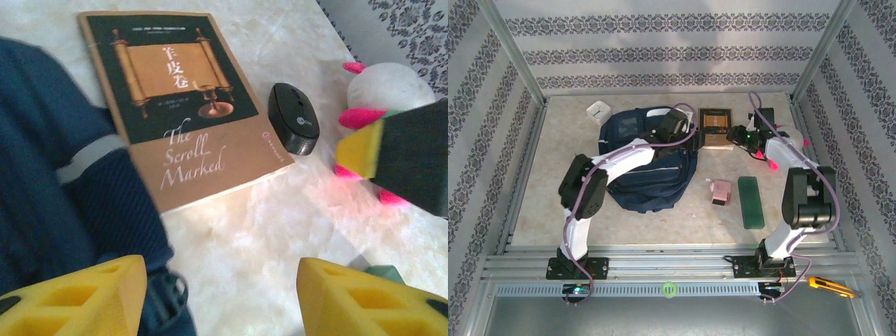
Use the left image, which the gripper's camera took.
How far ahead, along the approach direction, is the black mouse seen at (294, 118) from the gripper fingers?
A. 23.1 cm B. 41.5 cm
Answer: A
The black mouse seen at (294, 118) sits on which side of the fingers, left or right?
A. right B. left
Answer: A
